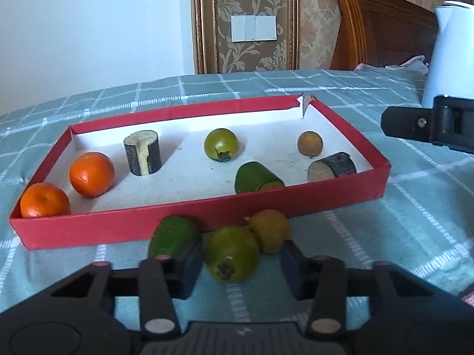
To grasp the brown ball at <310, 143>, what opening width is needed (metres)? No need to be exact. about 0.03 m
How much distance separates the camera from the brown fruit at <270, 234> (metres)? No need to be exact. about 0.17 m
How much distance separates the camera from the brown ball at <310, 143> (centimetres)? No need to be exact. about 28 cm
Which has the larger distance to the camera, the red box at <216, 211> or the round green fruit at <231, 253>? the red box
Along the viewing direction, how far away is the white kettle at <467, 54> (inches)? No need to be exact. about 13 in
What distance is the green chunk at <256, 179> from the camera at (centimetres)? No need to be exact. about 21 cm
